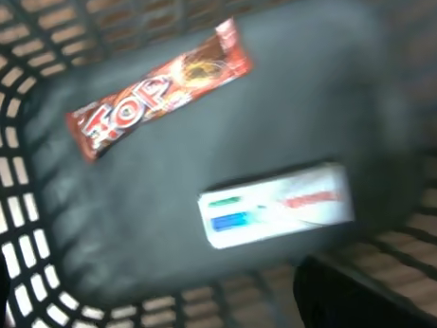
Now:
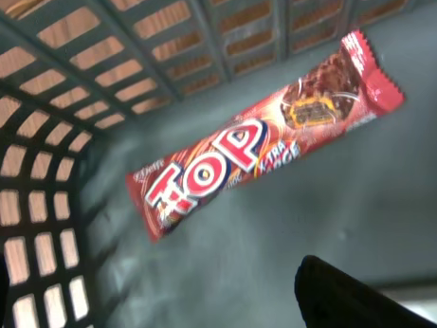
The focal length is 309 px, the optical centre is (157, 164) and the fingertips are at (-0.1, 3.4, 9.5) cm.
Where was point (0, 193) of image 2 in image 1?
out of view
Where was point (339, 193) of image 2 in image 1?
[213, 126]
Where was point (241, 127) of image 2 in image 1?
[153, 80]
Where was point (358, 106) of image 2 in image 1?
[226, 70]
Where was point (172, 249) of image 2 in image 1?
[102, 169]
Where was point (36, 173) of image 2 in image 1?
out of view
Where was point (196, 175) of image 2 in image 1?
[121, 113]
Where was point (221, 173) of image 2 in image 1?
[139, 111]
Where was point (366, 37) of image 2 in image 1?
[236, 25]
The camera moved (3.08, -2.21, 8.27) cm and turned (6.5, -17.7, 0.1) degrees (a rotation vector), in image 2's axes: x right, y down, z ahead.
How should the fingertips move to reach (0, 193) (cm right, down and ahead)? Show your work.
In image 1: out of view, so can't triangulate
Estimated depth ~ 18.8 cm
Right of the camera = (x - centre x) * depth / focal length = (0 - 157) * 18.8 / 309 = -9.6 cm
Down from the camera = (y - centre y) * depth / focal length = (193 - 164) * 18.8 / 309 = 1.8 cm
Offset = (right, down, depth) - fingertips = (-9.6, 1.8, 18.8) - (-0.1, 3.4, 9.5) = (-9.5, -1.6, 9.3) cm
Between the fingers? no
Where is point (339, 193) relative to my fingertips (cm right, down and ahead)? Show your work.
In image 1: (213, 126)
Lens distortion: small
Without the rotation = (213, 126) rotated by (-6.5, 17.7, -0.1) degrees = (320, 159)
Shift in y = 159 - 193 = -34 px
Pixels from centre = 159 - 164 = -5 px
Depth = (focal length * move down - pixels from centre * move ahead) / shift = (309 * (-2.21) - (-5) * 8.27) / (-34) = (-682.89 - (-41.35)) / (-34) = -641.54 / (-34) = 18.9 cm
Right of the camera ~ 11.3 cm
Down from the camera ~ 1.8 cm
Offset = (right, down, depth) - fingertips = (11.3, 1.8, 18.9) - (-0.1, 3.4, 9.5) = (11.4, -1.6, 9.4) cm
Between the fingers? no
